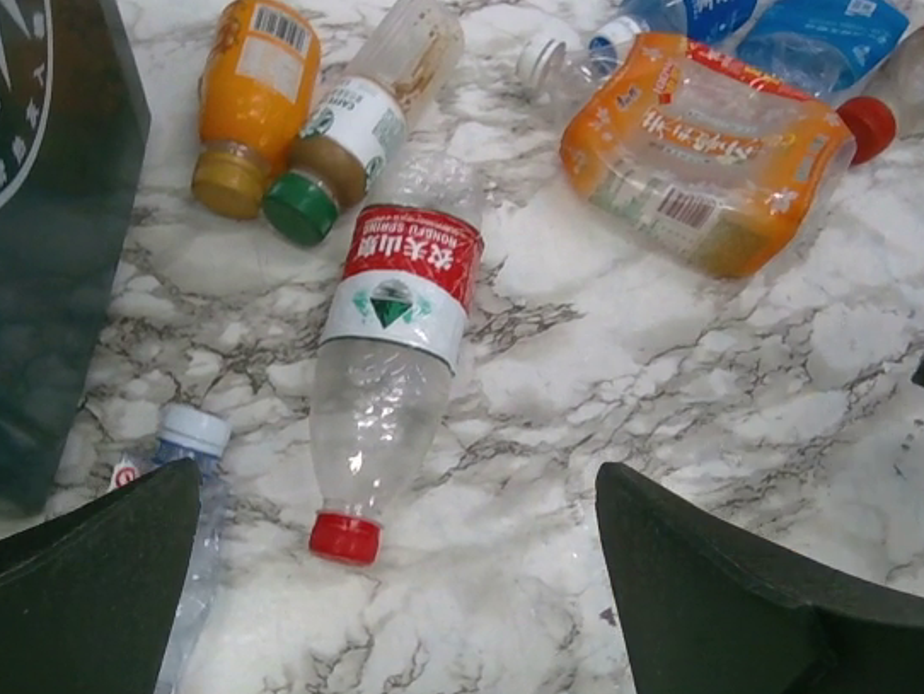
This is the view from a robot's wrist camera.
Query: So if I just push forward from here, do I pass within 3.3 cm of the green-cap bottle @ (362, 121)? True or false?
Result: false
Query: what's the side-to-side gap from the fingers to the orange juice bottle @ (259, 96)
(Unit: cm) Round it. Leave out the unit. Positive means right.
Result: -8
Query: The distance from the gripper fingertips to the red-label bottle @ (387, 318) is what (cm)? Round it. Leave out the unit.
Result: 19
Query: Tell me the gap between the fingertips and the crushed orange bottle @ (711, 147). (Unit: cm) Round it. Leave out the unit.
Result: 34
